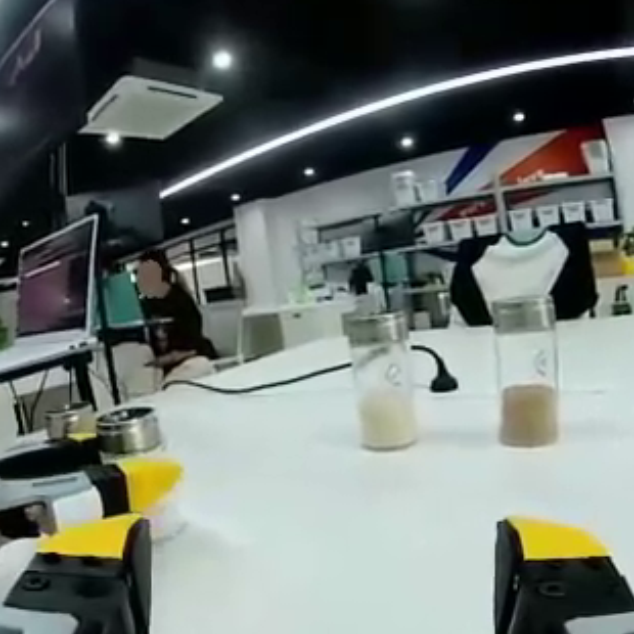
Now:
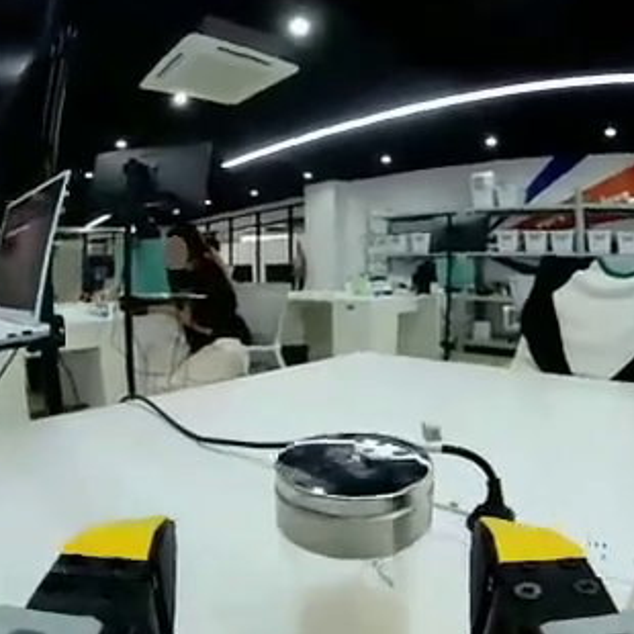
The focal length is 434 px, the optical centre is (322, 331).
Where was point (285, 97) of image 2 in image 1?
[210, 126]
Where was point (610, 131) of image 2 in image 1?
[519, 116]
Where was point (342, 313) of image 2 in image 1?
[290, 323]
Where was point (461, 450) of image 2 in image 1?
[418, 347]
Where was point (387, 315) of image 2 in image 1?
[331, 318]
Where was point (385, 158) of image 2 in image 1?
[308, 171]
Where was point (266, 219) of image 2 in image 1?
[199, 245]
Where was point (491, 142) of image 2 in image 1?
[408, 142]
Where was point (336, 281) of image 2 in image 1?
[276, 295]
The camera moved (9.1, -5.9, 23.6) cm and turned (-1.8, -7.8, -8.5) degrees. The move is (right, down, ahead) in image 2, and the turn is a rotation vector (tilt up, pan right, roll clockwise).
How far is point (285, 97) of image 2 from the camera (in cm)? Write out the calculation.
Match in image 1: (210, 126)
Lens distortion: too large to triangulate
Depth by eye ~ 393.7 cm
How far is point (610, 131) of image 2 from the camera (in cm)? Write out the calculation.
Match in image 1: (519, 116)
Lens distortion: too large to triangulate
Depth by eye ~ 355.4 cm
